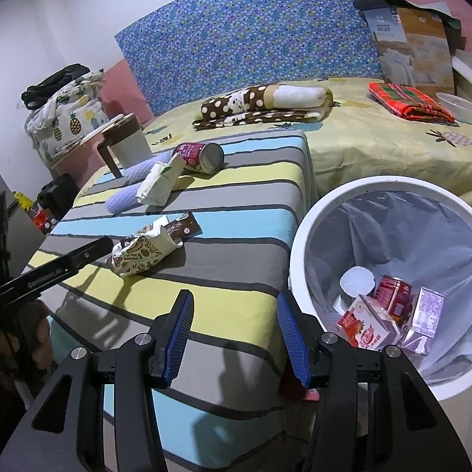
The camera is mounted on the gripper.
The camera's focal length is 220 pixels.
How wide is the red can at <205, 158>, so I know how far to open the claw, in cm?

Side to side, the width of the red can at <205, 158> is about 6.5 centimeters.

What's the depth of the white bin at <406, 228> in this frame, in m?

In this image, the depth of the white bin at <406, 228> is roughly 0.225 meters.

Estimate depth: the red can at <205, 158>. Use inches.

The camera sees the red can at <205, 158> at a depth of 12.7 inches.

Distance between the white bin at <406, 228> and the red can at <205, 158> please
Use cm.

A string stretched from the white bin at <406, 228> to the red can at <205, 158> would measure 30.6 centimeters.

